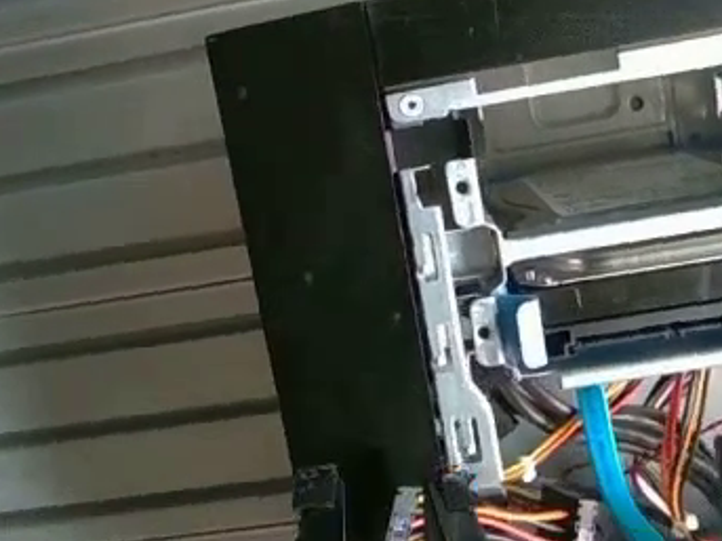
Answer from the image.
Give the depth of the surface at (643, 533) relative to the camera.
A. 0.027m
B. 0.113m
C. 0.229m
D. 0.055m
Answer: C
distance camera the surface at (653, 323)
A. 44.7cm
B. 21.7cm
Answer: B
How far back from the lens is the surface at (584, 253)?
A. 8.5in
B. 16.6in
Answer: A
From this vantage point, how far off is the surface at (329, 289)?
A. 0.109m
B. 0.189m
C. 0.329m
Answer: B
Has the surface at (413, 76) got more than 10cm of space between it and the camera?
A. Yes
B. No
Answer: A
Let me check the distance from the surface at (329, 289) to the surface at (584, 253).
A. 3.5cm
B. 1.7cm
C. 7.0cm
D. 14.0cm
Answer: C
